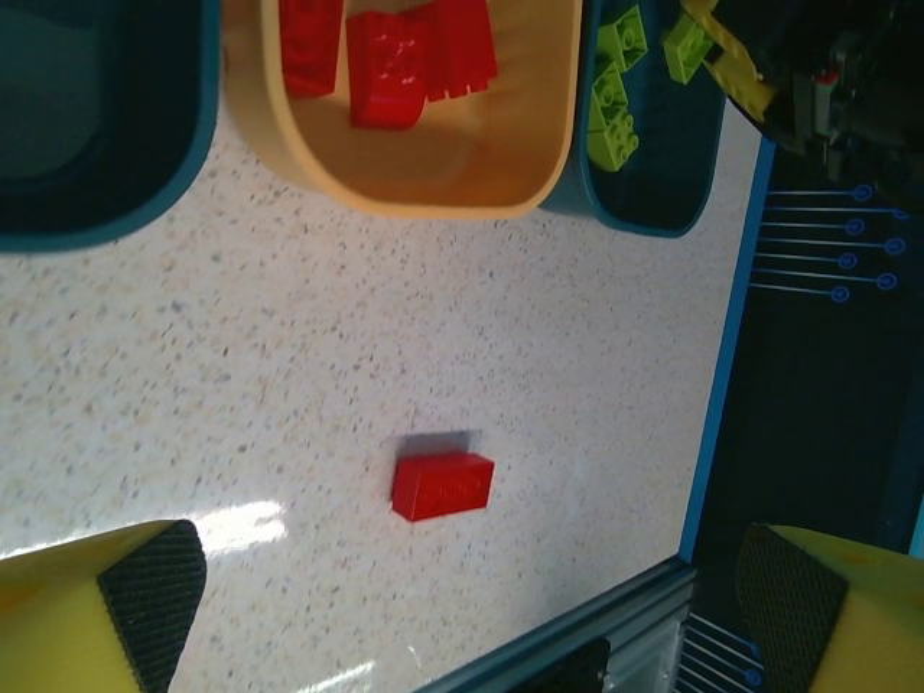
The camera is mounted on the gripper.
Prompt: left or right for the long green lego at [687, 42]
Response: right

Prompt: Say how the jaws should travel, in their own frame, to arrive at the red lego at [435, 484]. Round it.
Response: left 2 cm, then down 15 cm, then forward 19 cm

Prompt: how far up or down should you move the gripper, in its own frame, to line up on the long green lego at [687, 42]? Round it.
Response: up 8 cm

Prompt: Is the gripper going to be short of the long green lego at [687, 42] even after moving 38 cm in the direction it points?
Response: no

